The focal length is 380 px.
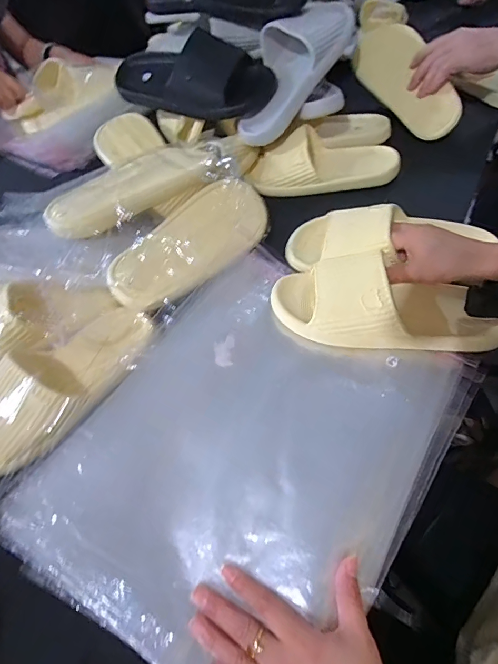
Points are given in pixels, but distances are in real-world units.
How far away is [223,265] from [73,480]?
0.29 m

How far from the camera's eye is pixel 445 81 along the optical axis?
617mm

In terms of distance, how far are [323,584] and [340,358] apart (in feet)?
0.70

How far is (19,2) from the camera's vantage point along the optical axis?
54.85 inches

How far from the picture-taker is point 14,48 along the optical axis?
1051 millimetres

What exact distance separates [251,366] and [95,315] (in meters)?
0.21

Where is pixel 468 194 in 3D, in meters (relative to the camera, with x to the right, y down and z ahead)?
(0.380, -0.237, 0.658)

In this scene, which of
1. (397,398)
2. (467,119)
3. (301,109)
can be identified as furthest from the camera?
(467,119)

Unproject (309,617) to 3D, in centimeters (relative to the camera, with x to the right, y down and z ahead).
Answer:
(4.7, 22.5, 29.9)

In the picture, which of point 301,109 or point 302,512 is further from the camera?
point 301,109

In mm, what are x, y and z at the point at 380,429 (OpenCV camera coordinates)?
(129, 96, 373)

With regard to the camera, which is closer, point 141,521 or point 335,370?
point 141,521

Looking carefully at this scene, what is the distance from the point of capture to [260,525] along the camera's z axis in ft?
1.12

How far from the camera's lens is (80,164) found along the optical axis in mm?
762

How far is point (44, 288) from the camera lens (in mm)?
452

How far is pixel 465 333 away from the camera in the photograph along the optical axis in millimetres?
420

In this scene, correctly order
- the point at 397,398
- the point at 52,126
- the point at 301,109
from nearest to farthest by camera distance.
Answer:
1. the point at 397,398
2. the point at 301,109
3. the point at 52,126

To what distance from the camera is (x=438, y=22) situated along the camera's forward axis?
3.124 ft

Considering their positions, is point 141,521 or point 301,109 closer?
point 141,521

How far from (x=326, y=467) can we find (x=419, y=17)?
3.806 ft

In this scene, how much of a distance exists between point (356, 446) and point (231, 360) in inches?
6.27

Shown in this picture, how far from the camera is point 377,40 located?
0.68 metres

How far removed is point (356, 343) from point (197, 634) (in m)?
0.30
